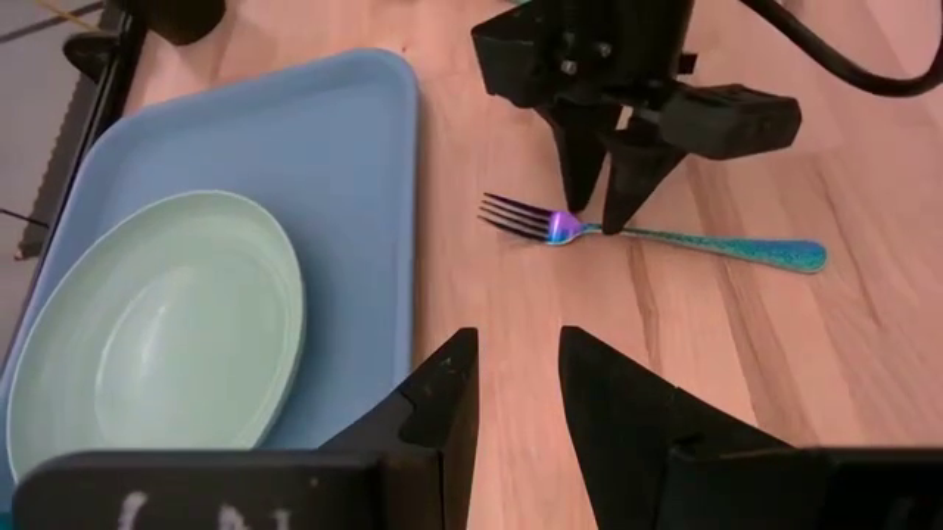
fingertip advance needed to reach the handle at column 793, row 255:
0.163 meters
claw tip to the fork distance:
0.223 meters
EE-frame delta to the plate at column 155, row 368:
left by 0.264 meters, down by 0.146 meters, forward by 0.227 meters
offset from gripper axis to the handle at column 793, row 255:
right by 0.172 meters, down by 0.030 meters
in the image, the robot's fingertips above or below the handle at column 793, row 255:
below
